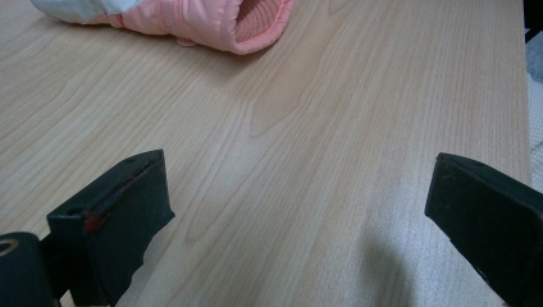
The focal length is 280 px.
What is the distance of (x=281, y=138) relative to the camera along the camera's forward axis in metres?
0.144

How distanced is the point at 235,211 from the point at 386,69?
0.414 feet

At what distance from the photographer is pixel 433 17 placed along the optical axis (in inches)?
7.95

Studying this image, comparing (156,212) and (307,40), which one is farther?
(307,40)

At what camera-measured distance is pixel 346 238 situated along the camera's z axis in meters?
0.113

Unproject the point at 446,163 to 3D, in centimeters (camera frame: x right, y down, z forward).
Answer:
(5.1, 0.3, 8.1)

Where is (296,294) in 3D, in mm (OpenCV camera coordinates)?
(9, 52, 102)

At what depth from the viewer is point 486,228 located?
69 millimetres

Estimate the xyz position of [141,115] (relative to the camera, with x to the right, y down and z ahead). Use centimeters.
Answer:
(-7.4, -2.2, 15.8)

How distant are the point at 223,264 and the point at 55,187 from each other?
0.304 ft

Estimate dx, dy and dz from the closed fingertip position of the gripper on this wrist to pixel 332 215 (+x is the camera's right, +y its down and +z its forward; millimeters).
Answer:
(16, 19, 5)

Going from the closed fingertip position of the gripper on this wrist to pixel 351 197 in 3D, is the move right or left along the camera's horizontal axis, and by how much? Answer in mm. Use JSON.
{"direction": "right", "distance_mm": 26}

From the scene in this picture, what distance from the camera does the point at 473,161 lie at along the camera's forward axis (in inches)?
3.11

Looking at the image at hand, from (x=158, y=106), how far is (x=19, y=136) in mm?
76

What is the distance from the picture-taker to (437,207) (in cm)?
8.6

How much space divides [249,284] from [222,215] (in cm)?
3.1

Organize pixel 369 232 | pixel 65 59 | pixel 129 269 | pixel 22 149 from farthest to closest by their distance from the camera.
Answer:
pixel 65 59 > pixel 22 149 > pixel 369 232 > pixel 129 269

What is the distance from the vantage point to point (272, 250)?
4.40 inches

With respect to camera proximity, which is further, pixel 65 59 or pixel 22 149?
pixel 65 59

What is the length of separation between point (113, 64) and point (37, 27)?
93 millimetres

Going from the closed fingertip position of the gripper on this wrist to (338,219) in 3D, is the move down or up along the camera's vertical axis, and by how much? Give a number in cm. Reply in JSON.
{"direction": "down", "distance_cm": 2.0}

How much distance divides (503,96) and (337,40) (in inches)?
4.06

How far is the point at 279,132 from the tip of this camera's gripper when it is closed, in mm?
38

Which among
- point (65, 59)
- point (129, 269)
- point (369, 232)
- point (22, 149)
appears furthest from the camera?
point (65, 59)

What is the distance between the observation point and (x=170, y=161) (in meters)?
0.138

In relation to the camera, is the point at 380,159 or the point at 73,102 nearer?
the point at 380,159

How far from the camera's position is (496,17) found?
0.651ft
